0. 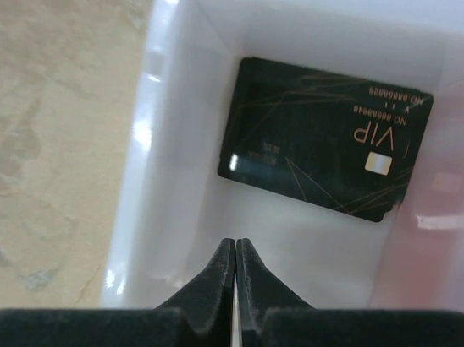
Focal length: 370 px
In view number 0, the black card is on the right.
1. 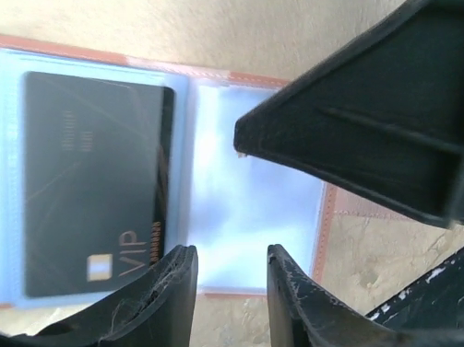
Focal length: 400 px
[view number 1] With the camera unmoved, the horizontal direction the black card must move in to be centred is right.
